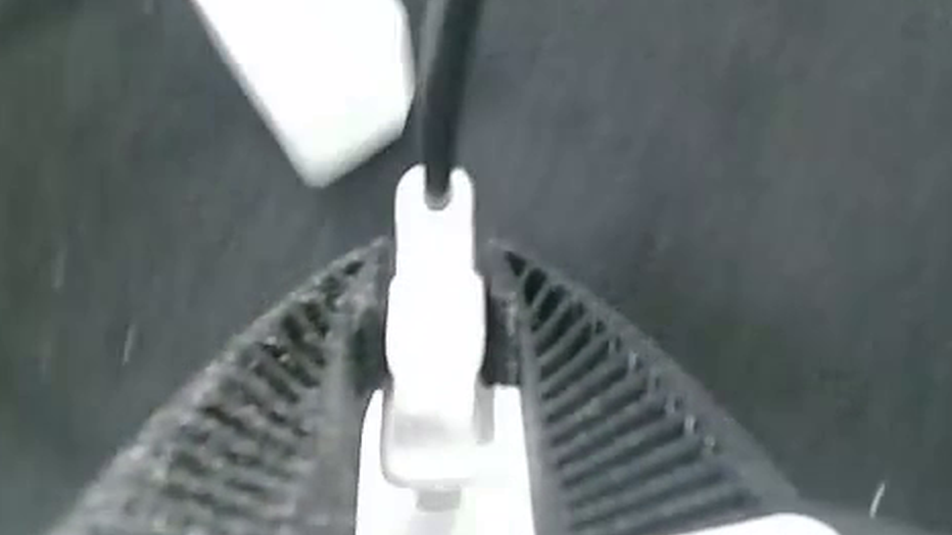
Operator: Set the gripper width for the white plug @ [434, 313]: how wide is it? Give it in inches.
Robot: roughly 0.5 inches
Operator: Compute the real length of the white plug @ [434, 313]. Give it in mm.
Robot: 36 millimeters or so.
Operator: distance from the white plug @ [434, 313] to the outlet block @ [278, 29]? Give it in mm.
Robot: Looks like 52 millimeters.
